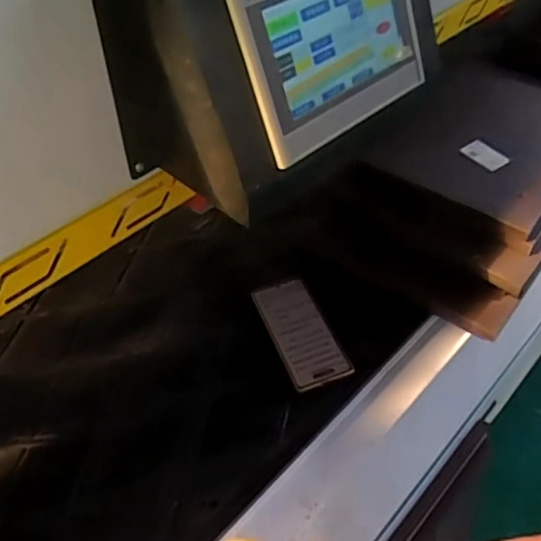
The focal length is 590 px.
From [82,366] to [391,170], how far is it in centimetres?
46.6

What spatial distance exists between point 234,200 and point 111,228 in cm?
13.7

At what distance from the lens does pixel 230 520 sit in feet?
1.998

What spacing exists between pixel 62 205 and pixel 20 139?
0.074 metres

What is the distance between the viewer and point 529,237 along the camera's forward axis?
0.718 meters

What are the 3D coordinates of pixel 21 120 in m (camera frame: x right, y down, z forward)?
(-0.207, -0.125, 0.497)

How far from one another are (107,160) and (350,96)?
218 mm

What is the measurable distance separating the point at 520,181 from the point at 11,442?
703 mm

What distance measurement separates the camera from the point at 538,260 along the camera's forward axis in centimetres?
72.5

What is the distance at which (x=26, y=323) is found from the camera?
764mm

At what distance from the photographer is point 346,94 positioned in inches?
19.73

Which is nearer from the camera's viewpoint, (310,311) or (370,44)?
(370,44)

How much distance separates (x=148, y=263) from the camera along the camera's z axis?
2.731ft

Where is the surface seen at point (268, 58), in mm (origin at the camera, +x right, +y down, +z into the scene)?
(-2, -159, 434)

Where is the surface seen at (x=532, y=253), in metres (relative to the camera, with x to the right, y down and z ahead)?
(0.331, -0.021, 0.724)

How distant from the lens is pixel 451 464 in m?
0.942

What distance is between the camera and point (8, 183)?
0.547 meters

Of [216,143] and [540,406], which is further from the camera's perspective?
[540,406]

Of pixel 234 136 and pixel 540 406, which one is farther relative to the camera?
pixel 540 406

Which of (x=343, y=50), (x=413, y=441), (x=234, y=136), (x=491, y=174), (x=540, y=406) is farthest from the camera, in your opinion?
(x=540, y=406)

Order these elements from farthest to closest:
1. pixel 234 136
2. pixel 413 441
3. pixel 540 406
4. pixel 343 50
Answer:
1. pixel 540 406
2. pixel 413 441
3. pixel 343 50
4. pixel 234 136

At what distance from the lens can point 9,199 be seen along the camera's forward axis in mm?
560

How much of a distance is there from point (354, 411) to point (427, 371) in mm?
123
